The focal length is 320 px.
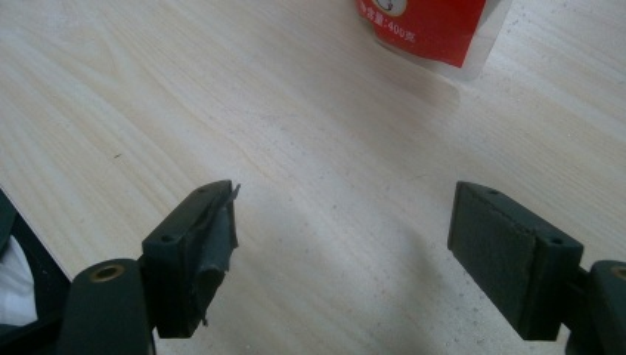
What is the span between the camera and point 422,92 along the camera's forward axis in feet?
0.49

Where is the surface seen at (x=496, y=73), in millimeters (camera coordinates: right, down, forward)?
(90, -51, 155)

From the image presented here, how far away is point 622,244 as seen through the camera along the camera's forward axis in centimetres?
12.1

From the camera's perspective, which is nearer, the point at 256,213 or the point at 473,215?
the point at 473,215

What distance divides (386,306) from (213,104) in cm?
11.0

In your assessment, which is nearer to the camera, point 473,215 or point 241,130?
point 473,215

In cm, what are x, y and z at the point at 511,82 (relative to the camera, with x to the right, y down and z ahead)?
(9.6, -4.6, 15.3)

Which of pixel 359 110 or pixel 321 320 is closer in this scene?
pixel 321 320

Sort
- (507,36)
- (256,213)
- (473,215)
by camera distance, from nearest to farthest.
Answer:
(473,215), (256,213), (507,36)

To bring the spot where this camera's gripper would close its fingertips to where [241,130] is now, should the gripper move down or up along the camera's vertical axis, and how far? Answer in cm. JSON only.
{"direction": "up", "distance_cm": 2.7}

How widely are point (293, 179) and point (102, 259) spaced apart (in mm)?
75

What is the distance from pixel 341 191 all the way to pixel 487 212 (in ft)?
0.19

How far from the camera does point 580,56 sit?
0.529ft

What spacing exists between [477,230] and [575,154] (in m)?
0.09

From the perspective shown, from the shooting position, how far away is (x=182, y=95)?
146 millimetres

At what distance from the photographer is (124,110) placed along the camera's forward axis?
142 mm

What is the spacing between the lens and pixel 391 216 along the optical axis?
0.12 metres

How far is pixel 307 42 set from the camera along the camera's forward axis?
163 millimetres

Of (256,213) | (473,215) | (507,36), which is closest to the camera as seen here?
(473,215)

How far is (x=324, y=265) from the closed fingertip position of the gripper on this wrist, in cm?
2.6

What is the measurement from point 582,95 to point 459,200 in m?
0.12

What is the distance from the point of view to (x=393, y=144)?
138 mm

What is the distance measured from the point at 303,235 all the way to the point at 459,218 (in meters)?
0.06

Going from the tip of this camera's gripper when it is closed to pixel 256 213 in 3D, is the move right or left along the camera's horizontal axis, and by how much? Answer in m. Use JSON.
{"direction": "left", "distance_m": 0.030}

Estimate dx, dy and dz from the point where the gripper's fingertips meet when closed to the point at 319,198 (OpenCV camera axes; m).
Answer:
(-0.006, 0.002, 0.014)

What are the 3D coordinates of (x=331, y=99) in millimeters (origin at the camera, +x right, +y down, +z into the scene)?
(9, -35, 147)

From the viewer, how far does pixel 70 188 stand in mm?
126
